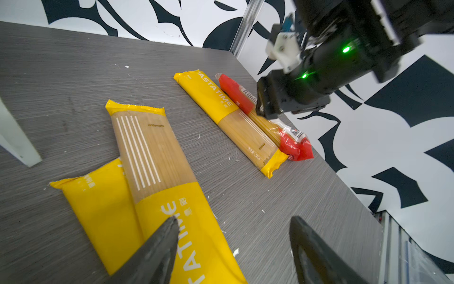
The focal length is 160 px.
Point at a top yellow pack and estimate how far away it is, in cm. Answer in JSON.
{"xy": [237, 125], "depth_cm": 34.9}
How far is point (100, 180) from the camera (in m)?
0.18
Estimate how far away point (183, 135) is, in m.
0.30
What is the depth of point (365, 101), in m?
0.43
